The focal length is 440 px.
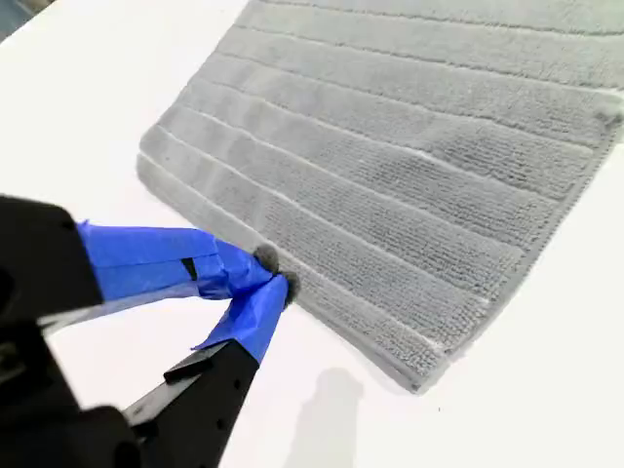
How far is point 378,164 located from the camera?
0.202 metres

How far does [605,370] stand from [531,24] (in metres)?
0.141

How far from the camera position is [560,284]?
15.1cm

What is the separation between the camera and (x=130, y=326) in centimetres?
26.3

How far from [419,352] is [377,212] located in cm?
6.2

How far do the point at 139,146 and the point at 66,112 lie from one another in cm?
14.9

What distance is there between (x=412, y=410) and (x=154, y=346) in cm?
15.0

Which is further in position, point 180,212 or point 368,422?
point 180,212

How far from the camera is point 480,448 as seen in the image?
5.95 inches

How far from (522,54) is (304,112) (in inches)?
4.28

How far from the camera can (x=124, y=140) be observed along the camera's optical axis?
33.9 centimetres

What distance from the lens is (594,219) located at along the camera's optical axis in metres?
0.151

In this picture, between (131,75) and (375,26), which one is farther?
(131,75)

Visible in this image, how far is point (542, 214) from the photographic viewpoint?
6.33 inches

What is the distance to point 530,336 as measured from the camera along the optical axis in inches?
5.99

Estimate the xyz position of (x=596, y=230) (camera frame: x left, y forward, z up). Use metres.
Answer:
(-0.095, 0.150, 0.001)

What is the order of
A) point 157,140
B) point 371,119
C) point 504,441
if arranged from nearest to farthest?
point 504,441
point 371,119
point 157,140

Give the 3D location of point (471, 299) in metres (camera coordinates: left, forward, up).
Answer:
(-0.058, 0.165, -0.025)

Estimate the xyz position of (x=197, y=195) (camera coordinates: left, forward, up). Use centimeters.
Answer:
(7.1, 26.5, 2.3)

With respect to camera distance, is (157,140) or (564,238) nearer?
(564,238)

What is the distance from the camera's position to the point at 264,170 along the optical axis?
0.786ft

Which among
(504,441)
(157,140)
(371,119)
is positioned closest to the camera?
(504,441)

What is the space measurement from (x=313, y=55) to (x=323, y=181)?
0.296ft
